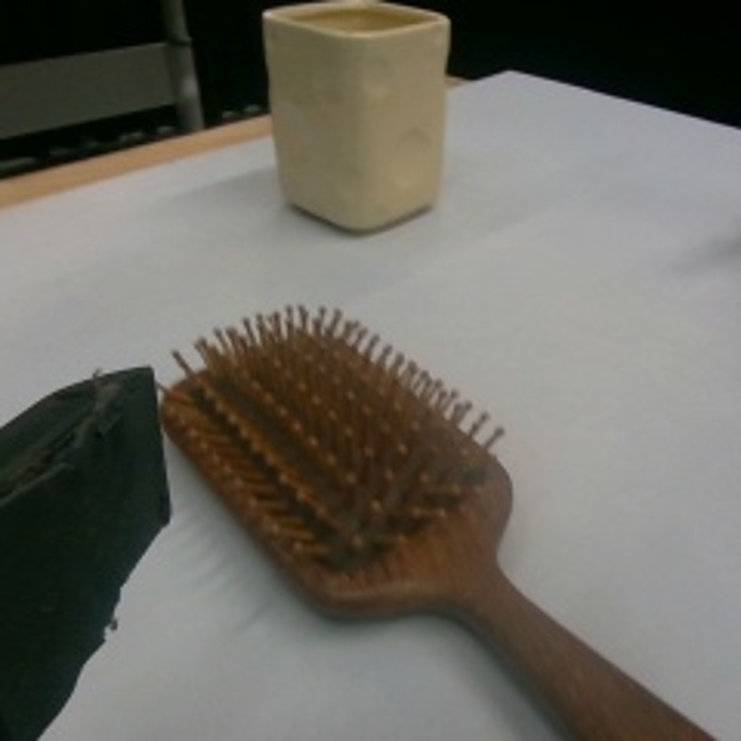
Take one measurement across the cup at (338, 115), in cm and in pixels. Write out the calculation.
Real size ≈ 9.7 cm
Endpoints: (273, 115), (443, 115)
Size in the image = 443 - 273 = 170 px
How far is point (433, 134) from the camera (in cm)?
39.6
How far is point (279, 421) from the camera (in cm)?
23.6
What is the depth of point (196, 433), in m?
0.240
